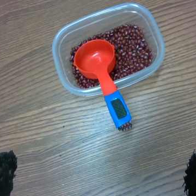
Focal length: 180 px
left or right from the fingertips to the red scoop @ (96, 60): left
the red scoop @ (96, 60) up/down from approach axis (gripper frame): up 0.4 centimeters
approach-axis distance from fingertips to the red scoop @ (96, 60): 22.6 centimeters
